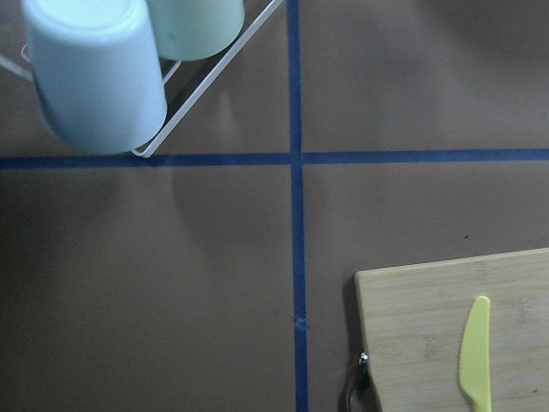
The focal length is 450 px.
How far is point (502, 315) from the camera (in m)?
0.343
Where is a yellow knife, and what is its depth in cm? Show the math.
Position in the image: (474, 371)
Endpoints: (458, 370), (489, 369)
Span in the image = √((489 - 458)² + (370 - 369)²) = 31 px
Actual span ≈ 2.4 cm
Distance from the camera = focal length × actual span / span in the image = 450 × 2.4 / 31 = 34.8 cm
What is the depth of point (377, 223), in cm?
35.8
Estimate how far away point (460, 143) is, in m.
0.362
